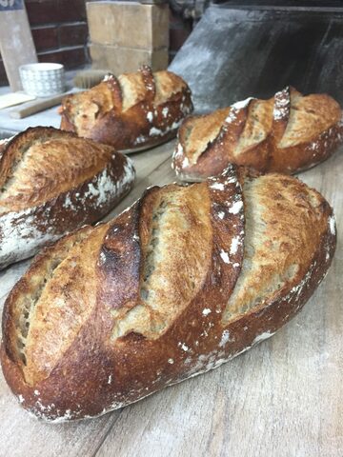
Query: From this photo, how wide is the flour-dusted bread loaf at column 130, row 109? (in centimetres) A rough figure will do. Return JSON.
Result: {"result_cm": 14}
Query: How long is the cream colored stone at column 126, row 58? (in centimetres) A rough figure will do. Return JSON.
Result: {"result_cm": 19}
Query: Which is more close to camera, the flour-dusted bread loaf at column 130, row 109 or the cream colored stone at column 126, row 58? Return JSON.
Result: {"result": "flour-dusted bread loaf"}
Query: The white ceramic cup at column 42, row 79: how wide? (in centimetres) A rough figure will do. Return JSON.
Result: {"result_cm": 9}
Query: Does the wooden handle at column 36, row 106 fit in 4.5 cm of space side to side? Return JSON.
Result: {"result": true}
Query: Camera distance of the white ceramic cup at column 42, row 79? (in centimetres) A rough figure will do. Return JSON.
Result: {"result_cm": 147}
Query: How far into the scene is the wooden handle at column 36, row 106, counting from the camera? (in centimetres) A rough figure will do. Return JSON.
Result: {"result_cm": 142}
